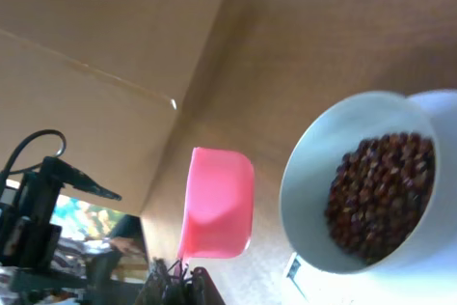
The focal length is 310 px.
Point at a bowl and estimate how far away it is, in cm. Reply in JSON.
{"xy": [374, 114], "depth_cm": 21.3}
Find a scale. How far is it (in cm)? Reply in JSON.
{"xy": [432, 302], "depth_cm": 18.0}
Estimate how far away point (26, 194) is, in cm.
32.3
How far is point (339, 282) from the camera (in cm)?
25.3
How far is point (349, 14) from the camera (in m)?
0.373
